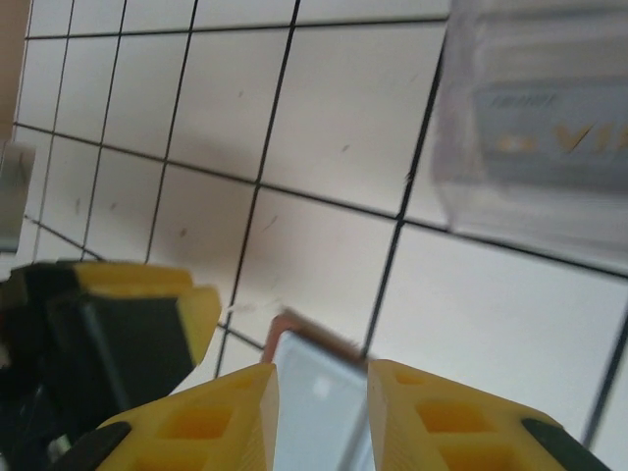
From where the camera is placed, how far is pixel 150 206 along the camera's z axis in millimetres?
314

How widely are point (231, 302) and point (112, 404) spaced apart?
11.3cm

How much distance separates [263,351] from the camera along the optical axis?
9.64 inches

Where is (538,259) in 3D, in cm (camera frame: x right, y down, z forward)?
(9.6, 0.8, 16.4)

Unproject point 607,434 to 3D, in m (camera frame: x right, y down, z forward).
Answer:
(0.115, 0.076, 0.150)

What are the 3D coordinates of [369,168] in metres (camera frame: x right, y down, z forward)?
(0.030, -0.038, 0.208)

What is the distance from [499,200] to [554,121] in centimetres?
3.9

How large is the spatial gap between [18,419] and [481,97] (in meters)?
0.225

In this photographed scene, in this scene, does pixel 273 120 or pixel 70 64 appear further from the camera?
pixel 70 64

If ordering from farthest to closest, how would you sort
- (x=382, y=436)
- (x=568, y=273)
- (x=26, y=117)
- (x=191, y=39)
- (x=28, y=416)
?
(x=26, y=117), (x=191, y=39), (x=568, y=273), (x=28, y=416), (x=382, y=436)

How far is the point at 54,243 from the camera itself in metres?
0.403

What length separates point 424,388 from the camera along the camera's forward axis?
0.243 ft

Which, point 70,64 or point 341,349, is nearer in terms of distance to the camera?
point 341,349

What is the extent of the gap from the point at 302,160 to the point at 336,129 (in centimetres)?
2.7

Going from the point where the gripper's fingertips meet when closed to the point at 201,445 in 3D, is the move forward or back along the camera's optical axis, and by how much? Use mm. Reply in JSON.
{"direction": "back", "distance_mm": 35}

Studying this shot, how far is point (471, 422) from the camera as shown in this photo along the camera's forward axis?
0.222 ft

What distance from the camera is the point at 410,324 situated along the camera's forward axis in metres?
0.194

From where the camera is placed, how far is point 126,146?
335 mm

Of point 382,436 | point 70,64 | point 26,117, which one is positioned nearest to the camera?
point 382,436

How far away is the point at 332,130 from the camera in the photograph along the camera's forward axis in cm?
22.2

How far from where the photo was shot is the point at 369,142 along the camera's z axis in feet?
0.685

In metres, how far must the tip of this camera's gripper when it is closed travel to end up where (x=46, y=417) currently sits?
0.113

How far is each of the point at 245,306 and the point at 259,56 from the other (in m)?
0.165

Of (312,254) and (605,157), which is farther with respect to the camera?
(312,254)

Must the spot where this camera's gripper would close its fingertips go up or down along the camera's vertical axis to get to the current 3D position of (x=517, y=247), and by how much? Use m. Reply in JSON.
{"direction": "up", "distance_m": 0.031}

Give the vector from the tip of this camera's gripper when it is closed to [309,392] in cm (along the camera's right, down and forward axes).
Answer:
(-0.4, 5.3, 12.6)

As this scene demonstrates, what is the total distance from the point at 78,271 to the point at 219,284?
9.2cm
